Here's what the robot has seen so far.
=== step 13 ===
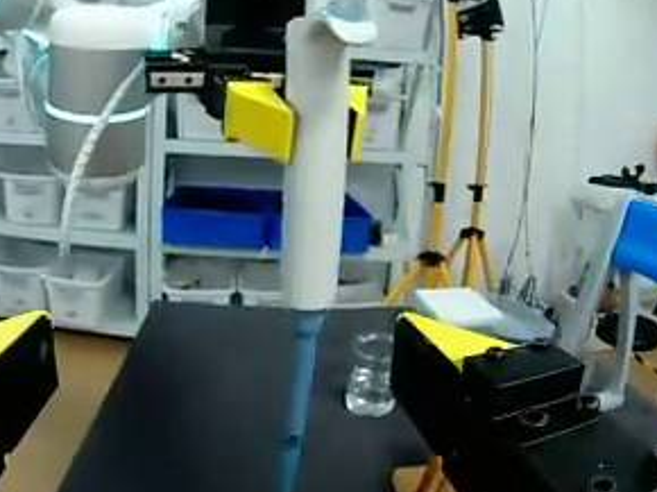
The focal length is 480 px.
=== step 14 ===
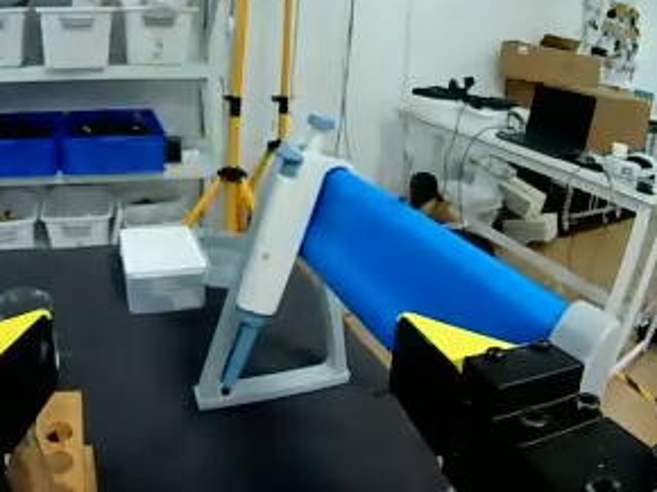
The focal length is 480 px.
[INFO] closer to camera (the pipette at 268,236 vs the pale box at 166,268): the pipette
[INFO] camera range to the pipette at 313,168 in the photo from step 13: 0.18 meters
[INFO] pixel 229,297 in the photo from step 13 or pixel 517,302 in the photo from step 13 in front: pixel 517,302 in the photo from step 13
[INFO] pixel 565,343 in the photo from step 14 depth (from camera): 0.16 meters
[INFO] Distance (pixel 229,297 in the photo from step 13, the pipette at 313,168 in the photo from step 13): 1.95 meters
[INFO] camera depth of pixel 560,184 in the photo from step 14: 3.00 meters
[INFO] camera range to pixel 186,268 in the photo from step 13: 2.25 meters
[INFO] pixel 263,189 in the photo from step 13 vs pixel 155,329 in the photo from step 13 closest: pixel 155,329 in the photo from step 13
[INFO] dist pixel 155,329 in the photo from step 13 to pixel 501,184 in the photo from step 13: 2.37 meters
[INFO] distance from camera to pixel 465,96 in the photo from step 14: 2.25 meters
